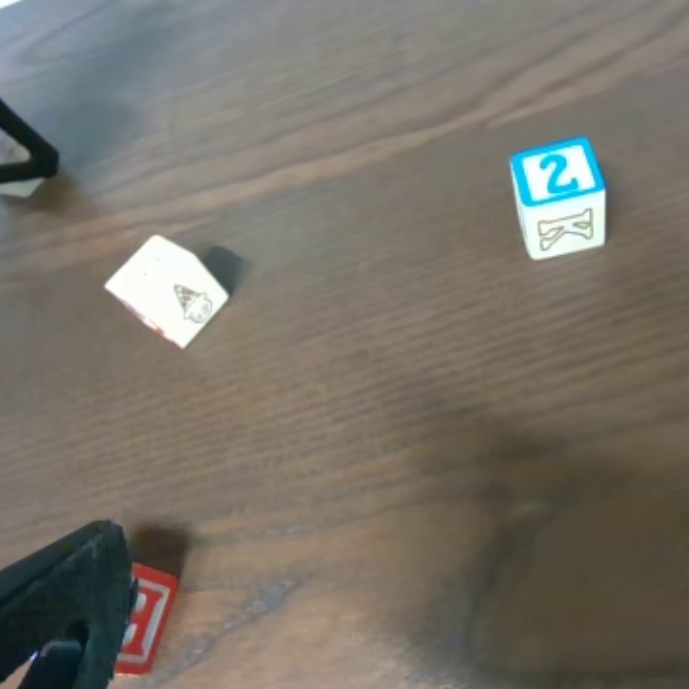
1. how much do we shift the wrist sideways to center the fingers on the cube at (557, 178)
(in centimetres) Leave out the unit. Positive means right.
+4.7
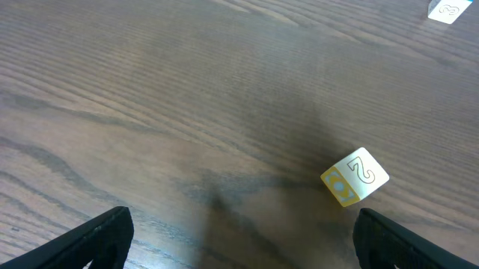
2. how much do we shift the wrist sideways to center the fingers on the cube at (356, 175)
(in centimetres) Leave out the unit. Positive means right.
+8.2
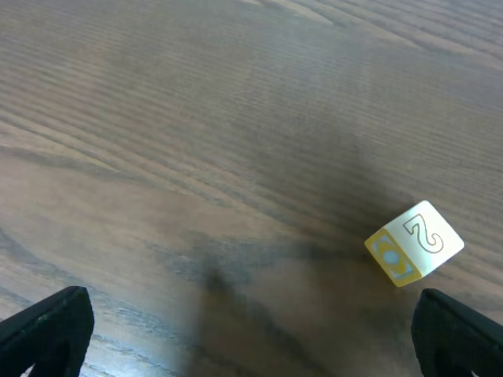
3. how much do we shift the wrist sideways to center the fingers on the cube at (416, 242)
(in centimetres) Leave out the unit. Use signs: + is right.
+8.2
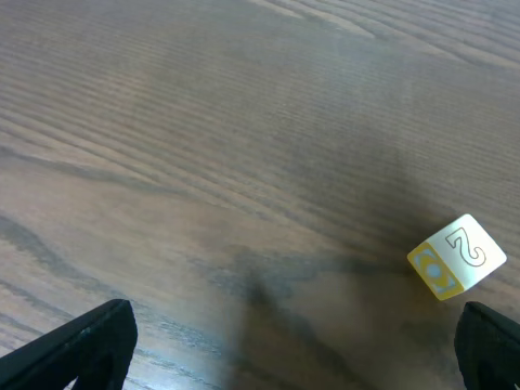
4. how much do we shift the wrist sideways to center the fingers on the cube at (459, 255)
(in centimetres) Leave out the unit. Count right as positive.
+8.2
